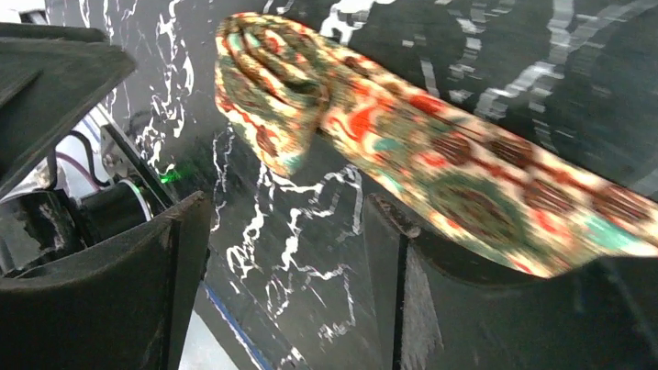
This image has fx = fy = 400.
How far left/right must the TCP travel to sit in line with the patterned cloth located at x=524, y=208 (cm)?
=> right 8.5 cm
